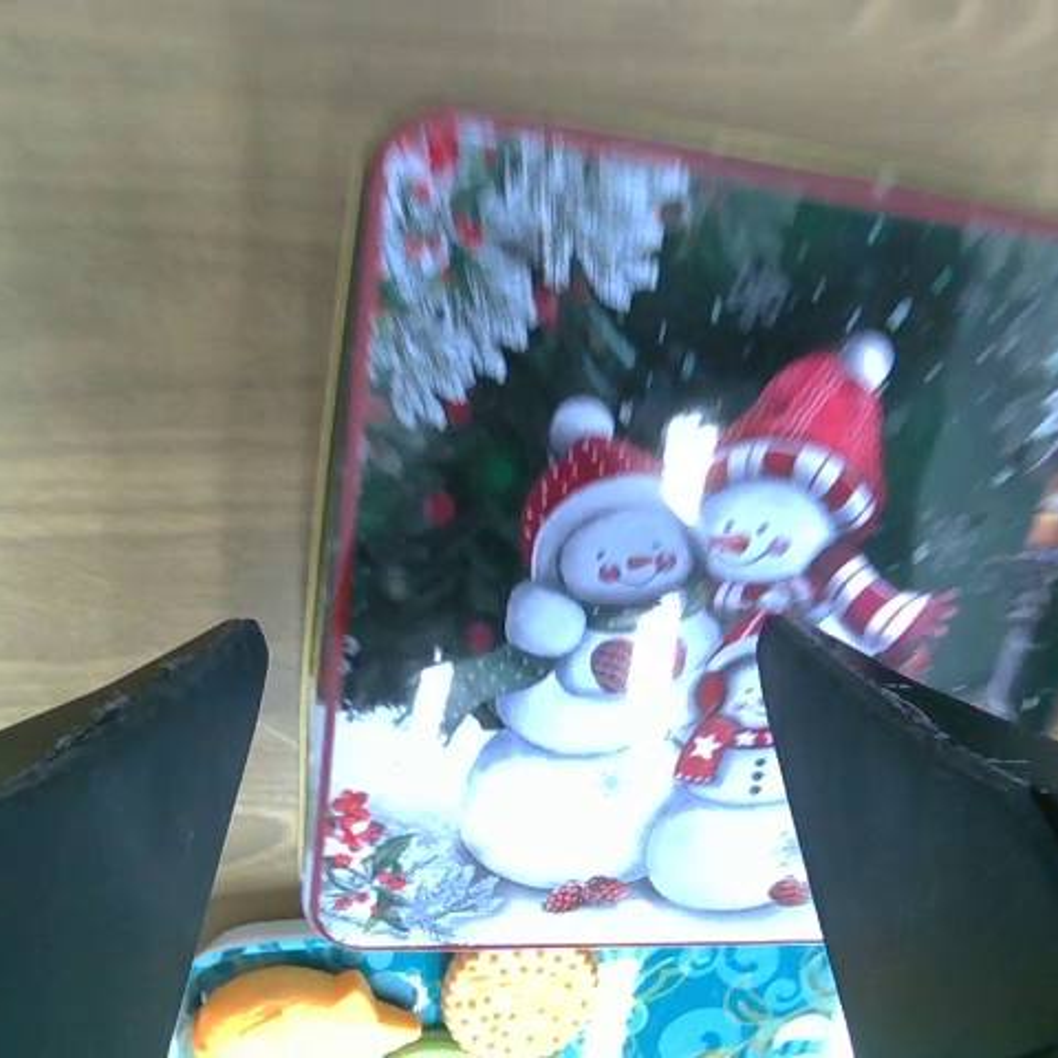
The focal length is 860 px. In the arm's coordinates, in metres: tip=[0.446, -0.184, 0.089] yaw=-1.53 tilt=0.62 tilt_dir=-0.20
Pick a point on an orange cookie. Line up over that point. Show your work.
Orange cookie: pixel (519, 1001)
Where the gripper would land: (497, 610)
Offset right in the picture: about 0.013 m
Offset up in the picture: about -0.149 m
Picture right, in the arm's axes = (cos(yaw), sin(yaw)) = (cos(-1.53), sin(-1.53)) = (0.041, -0.999)
Picture up, in the arm's axes = (-sin(yaw), cos(yaw)) = (0.999, 0.041)
Move = offset right * picture right + offset up * picture up = 0.013 * (0.041, -0.999) + (-0.149) * (0.999, 0.041) = (-0.148, -0.019) m
Goal = tip + move = (0.446, -0.184) + (-0.148, -0.019) = (0.298, -0.203) m
Distance to move = sqrt((-0.148)^2 + (-0.019)^2) = 0.149 m
Lined up before moving (within 0.02 m)? 0.149 >= 0.02, so no
